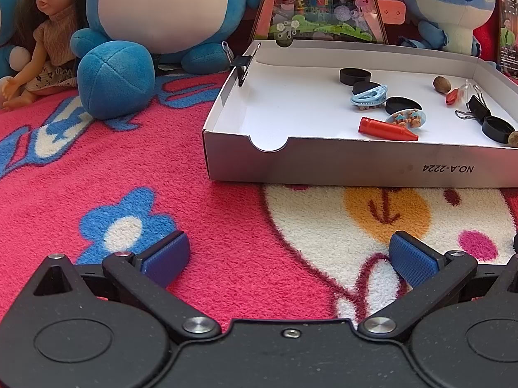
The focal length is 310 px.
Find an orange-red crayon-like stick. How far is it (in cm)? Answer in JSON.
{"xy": [370, 127], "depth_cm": 22.3}
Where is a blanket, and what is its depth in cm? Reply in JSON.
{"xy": [53, 179], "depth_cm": 18.2}
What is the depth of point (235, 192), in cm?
17.8
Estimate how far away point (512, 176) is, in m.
0.174
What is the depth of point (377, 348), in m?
0.053
